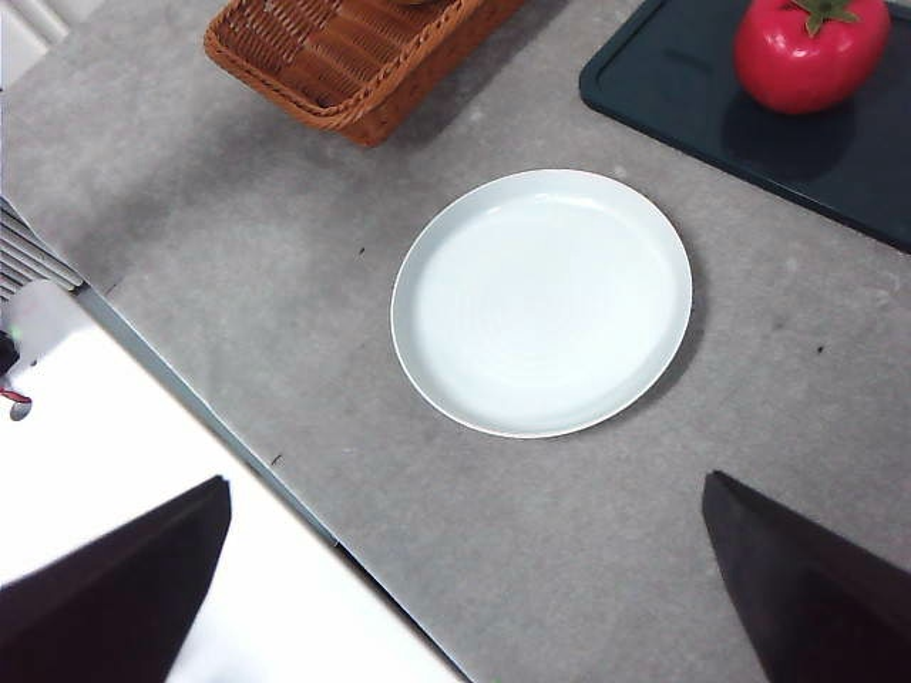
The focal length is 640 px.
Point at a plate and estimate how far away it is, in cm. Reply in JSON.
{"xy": [541, 302], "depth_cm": 40.6}
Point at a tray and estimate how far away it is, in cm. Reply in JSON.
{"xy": [683, 86], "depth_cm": 44.7}
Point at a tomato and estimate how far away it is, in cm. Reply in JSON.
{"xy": [810, 54], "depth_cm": 36.4}
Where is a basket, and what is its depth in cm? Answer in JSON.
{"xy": [357, 49], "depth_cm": 54.7}
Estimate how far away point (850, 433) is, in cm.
33.4
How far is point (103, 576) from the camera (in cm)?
8.6
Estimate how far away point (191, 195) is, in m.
0.535
